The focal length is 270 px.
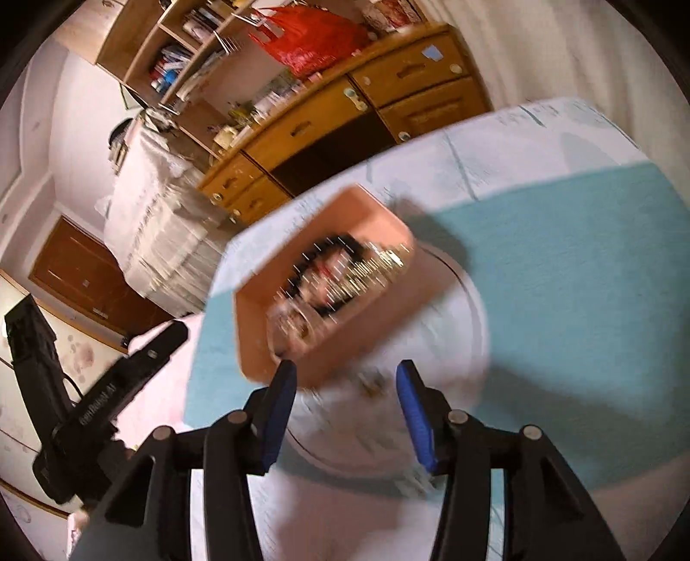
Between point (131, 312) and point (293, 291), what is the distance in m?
3.403

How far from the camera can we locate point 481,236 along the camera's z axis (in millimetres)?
183

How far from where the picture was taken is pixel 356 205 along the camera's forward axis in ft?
0.829

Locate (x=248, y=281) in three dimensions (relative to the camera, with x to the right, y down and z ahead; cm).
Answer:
(-10.6, -1.8, 27.3)

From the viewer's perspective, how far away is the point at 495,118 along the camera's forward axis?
224 millimetres

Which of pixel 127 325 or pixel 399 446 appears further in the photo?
pixel 127 325

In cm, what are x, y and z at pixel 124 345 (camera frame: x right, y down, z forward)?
(-246.0, 53.9, 213.2)

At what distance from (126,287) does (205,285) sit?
6.688ft

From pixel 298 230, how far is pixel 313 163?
1.086m

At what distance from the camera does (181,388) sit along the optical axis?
651 mm

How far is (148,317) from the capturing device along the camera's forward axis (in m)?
2.646

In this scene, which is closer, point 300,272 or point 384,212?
point 384,212

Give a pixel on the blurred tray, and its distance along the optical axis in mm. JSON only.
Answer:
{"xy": [259, 345], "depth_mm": 246}

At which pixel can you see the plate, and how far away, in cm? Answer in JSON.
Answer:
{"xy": [453, 328], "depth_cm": 16.8}

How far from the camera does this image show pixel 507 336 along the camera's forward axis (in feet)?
0.467

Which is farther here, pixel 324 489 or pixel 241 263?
pixel 241 263

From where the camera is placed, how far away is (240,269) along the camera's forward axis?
407 mm

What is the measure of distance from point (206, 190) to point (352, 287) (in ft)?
3.678

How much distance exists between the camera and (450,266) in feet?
0.621
